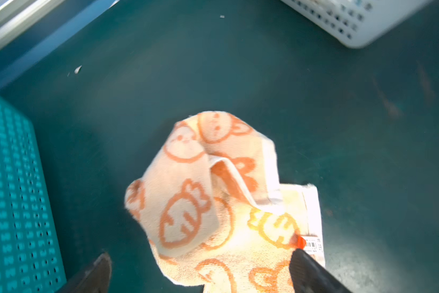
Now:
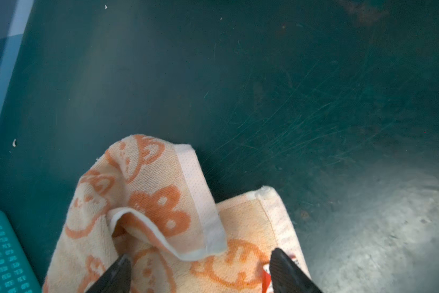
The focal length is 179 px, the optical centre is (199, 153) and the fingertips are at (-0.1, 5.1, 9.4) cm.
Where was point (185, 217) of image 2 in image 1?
[254, 183]
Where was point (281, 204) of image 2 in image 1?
[317, 200]
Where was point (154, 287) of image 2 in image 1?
[217, 225]
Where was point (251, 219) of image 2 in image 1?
[295, 202]
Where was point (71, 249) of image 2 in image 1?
[171, 169]
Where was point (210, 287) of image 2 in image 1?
[257, 239]
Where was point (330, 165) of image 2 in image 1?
[353, 186]
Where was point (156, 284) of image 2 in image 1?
[219, 223]
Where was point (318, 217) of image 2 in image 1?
[337, 216]
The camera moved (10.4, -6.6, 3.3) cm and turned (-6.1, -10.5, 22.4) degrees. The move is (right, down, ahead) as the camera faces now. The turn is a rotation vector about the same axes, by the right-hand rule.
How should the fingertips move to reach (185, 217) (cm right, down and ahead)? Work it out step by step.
Match in image 1: (254, 183)
Lens distortion: small
With the camera's turn undone = (254, 183) rotated by (6.1, 10.5, -22.4) degrees = (296, 134)
Shift in x = 296 − 185 = 111 px
Pixels from centre = 296 − 199 = 97 px
Depth = (focal length × move right − pixels from centre × move ahead) ÷ shift = (179 × 10.4 − 97 × 3.3) ÷ 111 = (1861.6 − 320.1) ÷ 111 = 1541.5 ÷ 111 = 13.9 cm
Right of the camera ≈ -1.1 cm
Down from the camera ≈ 4.6 cm
Offset = (right, down, depth) − fingertips = (-1.1, 4.6, 13.9) − (-0.1, 5.1, 9.4) = (-1.0, -0.5, 4.5) cm
Would closing now pinch that exact spot? no
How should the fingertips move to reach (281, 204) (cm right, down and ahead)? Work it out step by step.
Match in image 1: (317, 200)
Lens distortion: small
With the camera's turn undone = (317, 200) rotated by (6.1, 10.5, -22.4) degrees = (376, 124)
Shift in x = 376 − 281 = 95 px
Pixels from centre = 376 − 199 = 177 px
Depth = (focal length × move right − pixels from centre × move ahead) ÷ shift = (179 × 10.4 − 177 × 3.3) ÷ 95 = (1861.6 − 584.1) ÷ 95 = 1277.5 ÷ 95 = 13.4 cm
Right of the camera ≈ 6.2 cm
Down from the camera ≈ 3.6 cm
Offset = (right, down, depth) − fingertips = (6.2, 3.6, 13.4) − (-0.1, 5.1, 9.4) = (6.3, -1.5, 4.0) cm
Would closing now pinch that exact spot? no
